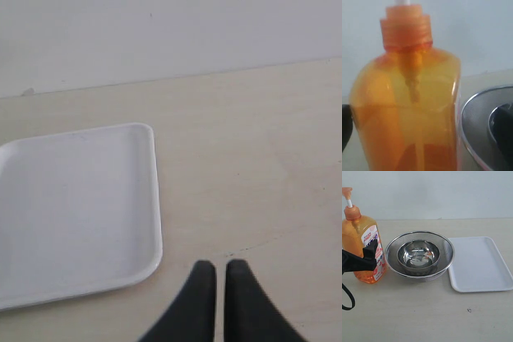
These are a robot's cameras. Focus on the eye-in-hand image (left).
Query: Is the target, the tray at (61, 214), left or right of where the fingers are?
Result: Left
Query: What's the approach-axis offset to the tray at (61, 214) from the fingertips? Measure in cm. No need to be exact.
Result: Approx. 26 centimeters
